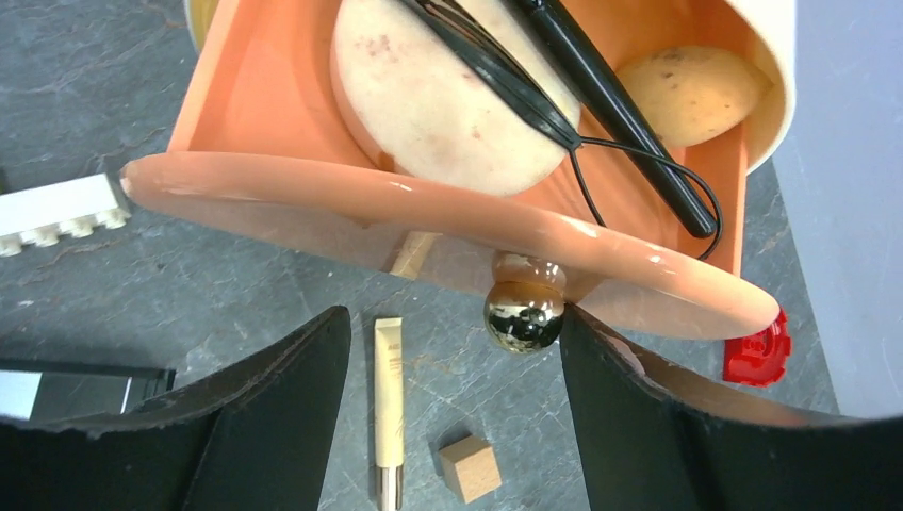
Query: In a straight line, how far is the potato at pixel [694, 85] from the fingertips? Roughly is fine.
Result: 5 in, roughly.
